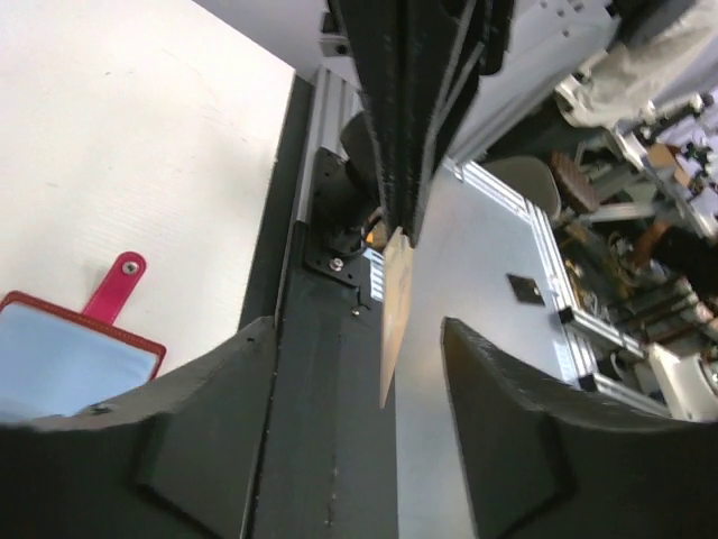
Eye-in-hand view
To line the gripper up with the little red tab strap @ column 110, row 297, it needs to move 7.0 inches left.
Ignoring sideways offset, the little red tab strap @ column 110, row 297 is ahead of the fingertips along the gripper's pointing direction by 4.1 inches.
